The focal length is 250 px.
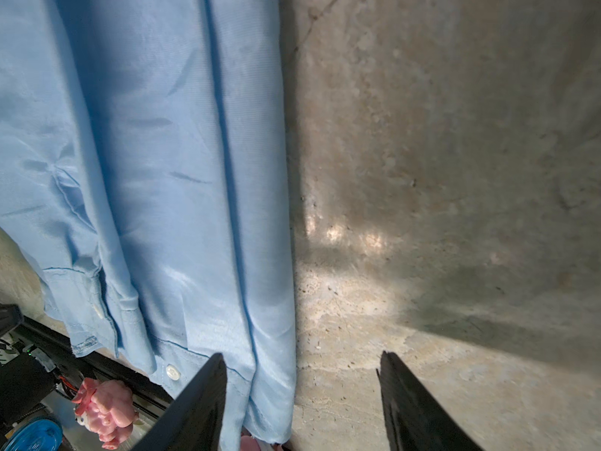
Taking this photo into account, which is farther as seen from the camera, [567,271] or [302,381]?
[302,381]

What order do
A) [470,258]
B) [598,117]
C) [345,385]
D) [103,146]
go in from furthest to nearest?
[345,385], [103,146], [470,258], [598,117]

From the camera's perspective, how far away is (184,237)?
11.3cm

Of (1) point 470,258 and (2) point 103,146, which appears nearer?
(1) point 470,258

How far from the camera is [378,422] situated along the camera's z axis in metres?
0.14

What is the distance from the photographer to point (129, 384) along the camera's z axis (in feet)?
0.90

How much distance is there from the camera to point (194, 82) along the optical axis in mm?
78

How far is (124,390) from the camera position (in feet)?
0.86

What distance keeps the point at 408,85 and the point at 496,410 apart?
4.89 inches

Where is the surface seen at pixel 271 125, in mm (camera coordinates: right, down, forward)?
(-10, -31, 83)

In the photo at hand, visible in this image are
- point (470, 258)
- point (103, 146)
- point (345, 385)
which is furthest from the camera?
point (345, 385)

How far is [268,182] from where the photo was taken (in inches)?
3.51

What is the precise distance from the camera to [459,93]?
6.9cm

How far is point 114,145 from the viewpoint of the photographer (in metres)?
0.10

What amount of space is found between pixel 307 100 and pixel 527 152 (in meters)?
0.07

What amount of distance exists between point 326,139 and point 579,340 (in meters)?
0.10

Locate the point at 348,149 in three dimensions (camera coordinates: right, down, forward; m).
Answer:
(0.017, -0.024, 0.086)

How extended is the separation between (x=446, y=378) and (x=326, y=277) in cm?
6.5

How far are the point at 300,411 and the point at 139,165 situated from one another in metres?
0.16

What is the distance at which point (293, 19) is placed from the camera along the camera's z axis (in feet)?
0.25

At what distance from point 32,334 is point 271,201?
0.46 m

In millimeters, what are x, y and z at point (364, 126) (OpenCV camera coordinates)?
(21, -30, 81)

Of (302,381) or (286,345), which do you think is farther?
(302,381)
